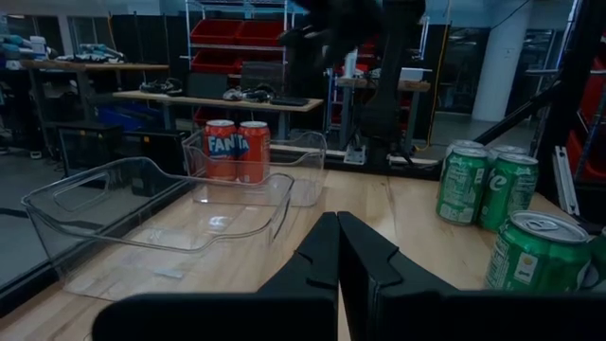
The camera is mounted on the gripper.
Q: Give your best guess for how wide the red can at (253, 132) is. Tell me briefly.
A: The physical width of the red can at (253, 132) comes out to 59 mm.
Q: The red can at (253, 132) length? Tell me briefly.
A: Measured end to end, the red can at (253, 132) is approximately 125 mm.
Q: If I'm looking through this camera, how far away is the green can at (514, 171)? Tell me briefly.
A: The green can at (514, 171) is at a depth of 464 mm.
